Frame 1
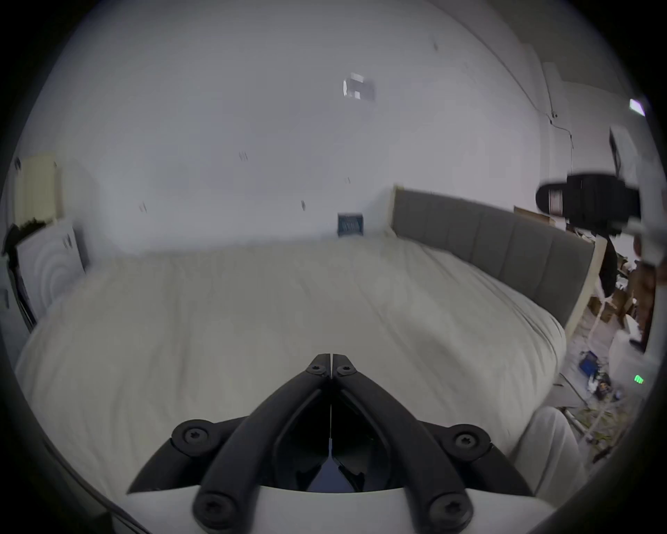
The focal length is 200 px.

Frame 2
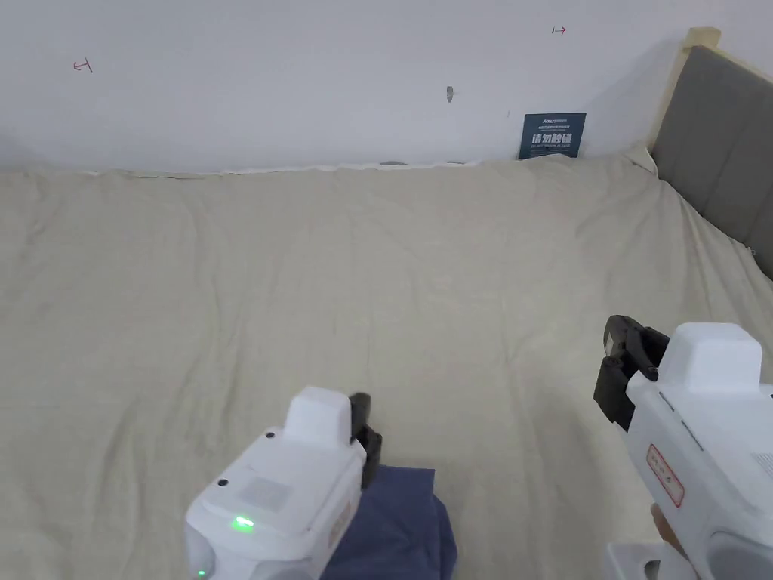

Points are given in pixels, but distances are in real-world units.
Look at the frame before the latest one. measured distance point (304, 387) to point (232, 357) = 33.4cm
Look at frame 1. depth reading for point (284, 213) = 109.3cm
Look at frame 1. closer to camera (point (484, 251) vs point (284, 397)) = point (284, 397)
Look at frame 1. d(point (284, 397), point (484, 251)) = 86.3cm
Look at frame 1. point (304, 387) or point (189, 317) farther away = point (189, 317)
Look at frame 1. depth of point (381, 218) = 133.7cm
